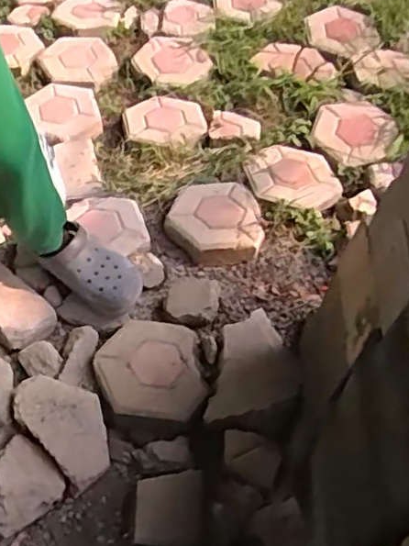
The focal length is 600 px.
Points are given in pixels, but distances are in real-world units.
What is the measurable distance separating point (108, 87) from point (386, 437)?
117.8cm

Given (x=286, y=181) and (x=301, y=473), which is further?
(x=286, y=181)

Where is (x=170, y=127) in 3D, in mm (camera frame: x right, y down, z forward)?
(-90, -344, 1436)

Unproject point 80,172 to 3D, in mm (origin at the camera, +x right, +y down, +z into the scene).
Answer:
(-287, -225, 1334)

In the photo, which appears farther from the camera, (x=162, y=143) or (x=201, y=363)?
(x=162, y=143)

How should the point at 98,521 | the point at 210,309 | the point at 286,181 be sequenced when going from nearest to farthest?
the point at 98,521, the point at 210,309, the point at 286,181

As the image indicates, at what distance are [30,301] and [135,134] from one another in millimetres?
525

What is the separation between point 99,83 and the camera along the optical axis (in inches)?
61.16

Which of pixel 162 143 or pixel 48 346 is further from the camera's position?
pixel 162 143

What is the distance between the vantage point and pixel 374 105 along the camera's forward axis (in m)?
1.519

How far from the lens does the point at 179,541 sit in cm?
82.4

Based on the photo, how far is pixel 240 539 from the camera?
917mm

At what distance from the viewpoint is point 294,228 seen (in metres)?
1.291

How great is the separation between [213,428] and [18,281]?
0.472 metres

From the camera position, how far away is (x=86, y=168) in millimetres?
1346

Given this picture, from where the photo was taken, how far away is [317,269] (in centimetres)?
125.0

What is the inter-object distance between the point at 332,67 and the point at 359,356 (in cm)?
101.3

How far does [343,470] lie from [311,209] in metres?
0.651

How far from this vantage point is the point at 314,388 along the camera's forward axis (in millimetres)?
1039

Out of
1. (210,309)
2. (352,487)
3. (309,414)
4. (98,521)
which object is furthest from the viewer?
(210,309)

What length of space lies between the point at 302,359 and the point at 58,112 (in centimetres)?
85.0

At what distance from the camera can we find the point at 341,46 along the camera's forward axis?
1642mm

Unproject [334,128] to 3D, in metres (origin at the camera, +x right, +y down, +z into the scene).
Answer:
(0.297, -0.339, 1.498)
